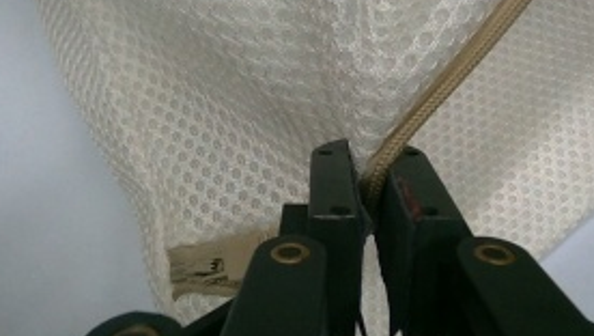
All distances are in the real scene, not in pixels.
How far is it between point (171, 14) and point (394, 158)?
0.064 m

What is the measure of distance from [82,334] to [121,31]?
0.100m

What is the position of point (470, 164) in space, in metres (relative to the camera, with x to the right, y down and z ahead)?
(0.059, -0.001, 0.156)

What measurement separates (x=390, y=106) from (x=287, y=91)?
3.2 cm

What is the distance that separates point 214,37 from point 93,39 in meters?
0.041

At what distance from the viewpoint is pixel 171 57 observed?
0.128 m

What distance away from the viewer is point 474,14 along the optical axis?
0.088 m

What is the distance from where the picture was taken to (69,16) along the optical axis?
148 millimetres

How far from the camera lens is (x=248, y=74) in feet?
0.381

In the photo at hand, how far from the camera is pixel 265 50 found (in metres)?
0.109

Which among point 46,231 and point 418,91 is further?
point 46,231

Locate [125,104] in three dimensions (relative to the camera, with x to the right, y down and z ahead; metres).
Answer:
(-0.046, -0.017, 0.128)

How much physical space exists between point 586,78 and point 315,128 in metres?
0.104

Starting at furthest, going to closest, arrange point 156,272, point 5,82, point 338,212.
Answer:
point 5,82
point 156,272
point 338,212

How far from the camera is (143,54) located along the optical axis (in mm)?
128

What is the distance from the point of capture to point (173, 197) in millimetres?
128

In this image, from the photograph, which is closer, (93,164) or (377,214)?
(377,214)

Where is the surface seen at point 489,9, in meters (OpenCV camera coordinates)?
(0.037, -0.031, 0.088)

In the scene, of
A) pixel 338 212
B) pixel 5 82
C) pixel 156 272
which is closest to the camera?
pixel 338 212

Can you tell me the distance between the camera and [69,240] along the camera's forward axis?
6.41 inches

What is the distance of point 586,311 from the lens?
150 mm

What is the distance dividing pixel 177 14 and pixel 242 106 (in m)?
0.030

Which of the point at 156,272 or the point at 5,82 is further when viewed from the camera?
the point at 5,82
